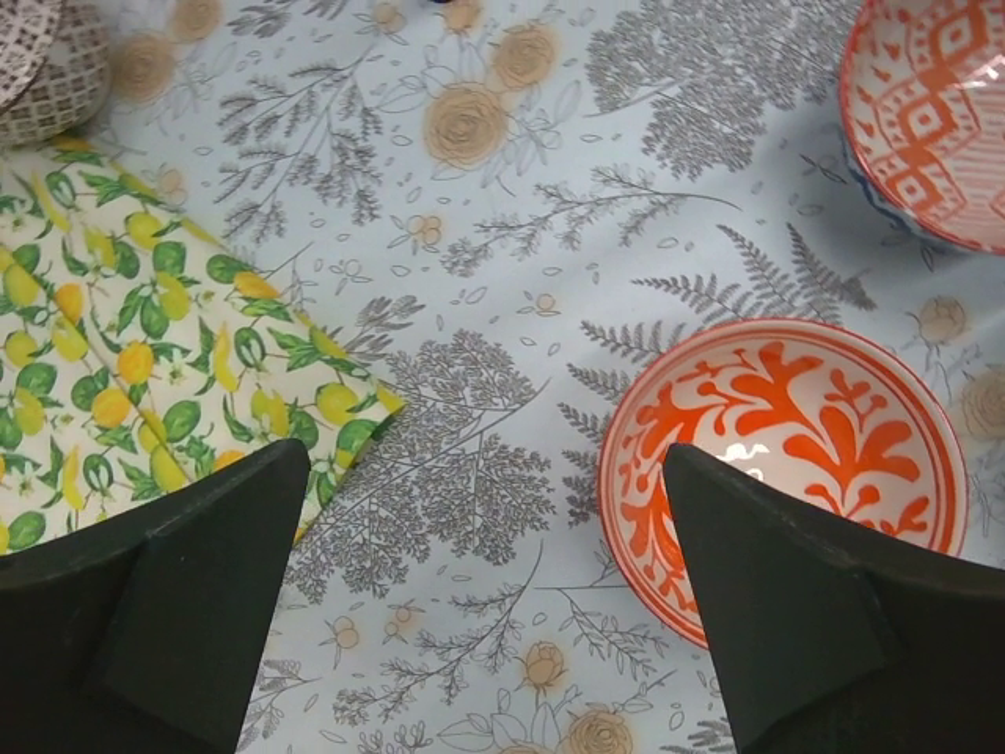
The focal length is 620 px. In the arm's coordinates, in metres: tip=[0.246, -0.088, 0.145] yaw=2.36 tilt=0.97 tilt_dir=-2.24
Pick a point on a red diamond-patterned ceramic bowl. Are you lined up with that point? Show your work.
Red diamond-patterned ceramic bowl: at (922, 71)
Where the gripper would land if lowered straight down: (536, 446)
Gap right in the picture ~ 0.155 m
Gap up in the picture ~ 0.147 m
Picture right, in the arm's axes = (cos(yaw), sin(yaw)) = (cos(2.36), sin(2.36)) = (-0.710, 0.704)
Picture up, in the arm's axes = (-sin(yaw), cos(yaw)) = (-0.704, -0.710)
Move = gap right * picture right + gap up * picture up = 0.155 * (-0.710, 0.704) + 0.147 * (-0.704, -0.710) = (-0.214, 0.005) m
Target = tip + move = (0.246, -0.088) + (-0.214, 0.005) = (0.032, -0.083) m
Distance to move = sqrt((-0.214)**2 + 0.005**2) = 0.214 m
Lined up (within 0.02 m)? 0.214 >= 0.02, so no
